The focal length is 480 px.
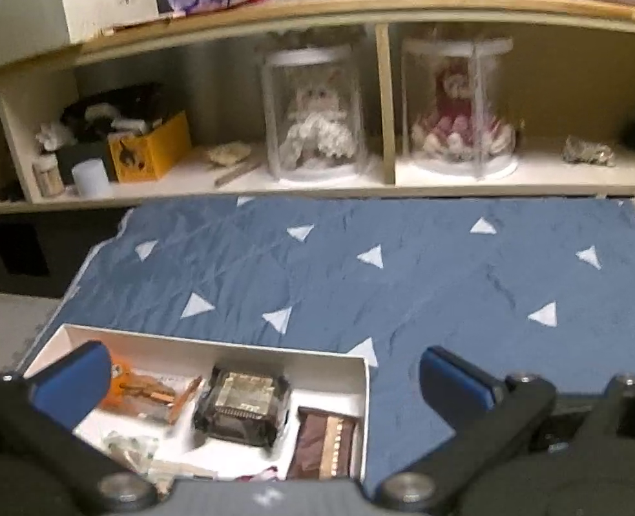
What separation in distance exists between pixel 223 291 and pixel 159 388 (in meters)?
0.167

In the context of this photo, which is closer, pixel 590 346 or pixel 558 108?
pixel 590 346

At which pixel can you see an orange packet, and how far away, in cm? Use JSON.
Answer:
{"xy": [130, 380], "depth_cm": 42.0}

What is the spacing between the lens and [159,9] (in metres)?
0.875

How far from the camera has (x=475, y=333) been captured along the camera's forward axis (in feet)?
1.598

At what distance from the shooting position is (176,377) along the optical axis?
46.0cm

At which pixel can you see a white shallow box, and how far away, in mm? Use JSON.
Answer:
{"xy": [194, 356], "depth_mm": 447}

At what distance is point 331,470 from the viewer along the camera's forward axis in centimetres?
36.4

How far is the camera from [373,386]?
0.449 metres

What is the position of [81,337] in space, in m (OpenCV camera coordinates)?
(-0.245, 0.086, 0.455)

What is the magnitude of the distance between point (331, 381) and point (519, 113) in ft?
2.277

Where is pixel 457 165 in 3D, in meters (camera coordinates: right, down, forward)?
(0.221, -0.142, 0.725)

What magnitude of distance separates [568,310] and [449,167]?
1.048 feet

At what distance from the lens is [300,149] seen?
74.4 centimetres

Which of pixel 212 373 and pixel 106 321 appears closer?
pixel 212 373

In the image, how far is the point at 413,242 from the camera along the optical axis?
0.612 meters

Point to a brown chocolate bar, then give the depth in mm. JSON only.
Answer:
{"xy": [329, 445], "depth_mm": 382}

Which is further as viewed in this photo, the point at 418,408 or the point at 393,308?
the point at 393,308

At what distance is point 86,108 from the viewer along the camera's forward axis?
85.8 cm

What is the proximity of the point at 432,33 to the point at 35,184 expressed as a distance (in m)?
0.780

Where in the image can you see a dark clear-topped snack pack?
[244,403]
